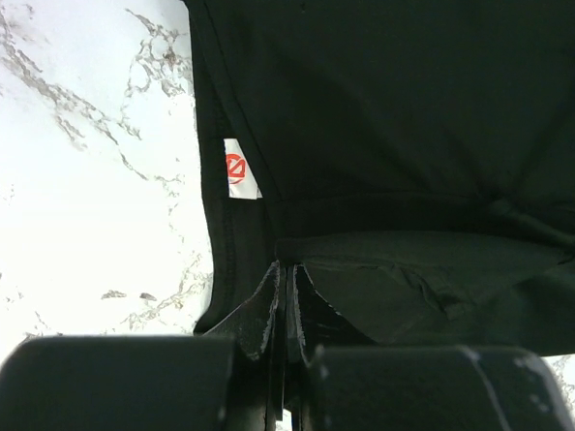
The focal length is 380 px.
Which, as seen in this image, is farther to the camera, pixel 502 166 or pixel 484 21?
pixel 502 166

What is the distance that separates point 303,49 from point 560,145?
14.2 centimetres

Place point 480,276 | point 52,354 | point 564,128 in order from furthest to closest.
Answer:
1. point 480,276
2. point 564,128
3. point 52,354

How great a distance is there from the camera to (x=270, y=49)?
17.0 centimetres

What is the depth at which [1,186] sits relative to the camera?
0.193m

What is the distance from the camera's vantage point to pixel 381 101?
0.592 ft

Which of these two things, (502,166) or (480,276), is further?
(480,276)

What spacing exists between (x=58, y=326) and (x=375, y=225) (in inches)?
7.93

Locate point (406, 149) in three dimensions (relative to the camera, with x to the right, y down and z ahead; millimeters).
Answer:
(60, -33, 191)

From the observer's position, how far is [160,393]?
0.031m

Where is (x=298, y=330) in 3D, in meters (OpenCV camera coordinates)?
(0.002, 0.025, 0.082)

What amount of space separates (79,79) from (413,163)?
6.50 inches

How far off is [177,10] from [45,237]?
139 mm

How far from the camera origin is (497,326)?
241mm

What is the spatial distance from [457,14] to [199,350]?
0.605ft

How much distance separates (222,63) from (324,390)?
0.536ft

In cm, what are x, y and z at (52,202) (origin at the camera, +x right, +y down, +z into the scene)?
(-12.3, -0.7, 19.9)

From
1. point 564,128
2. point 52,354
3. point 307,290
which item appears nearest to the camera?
point 52,354

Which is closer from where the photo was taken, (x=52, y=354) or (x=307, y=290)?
(x=52, y=354)

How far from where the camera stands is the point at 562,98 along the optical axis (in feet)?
0.597

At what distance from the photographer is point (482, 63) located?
0.175 meters

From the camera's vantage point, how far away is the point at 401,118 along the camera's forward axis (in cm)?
18.5

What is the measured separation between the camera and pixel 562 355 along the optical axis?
0.266 meters
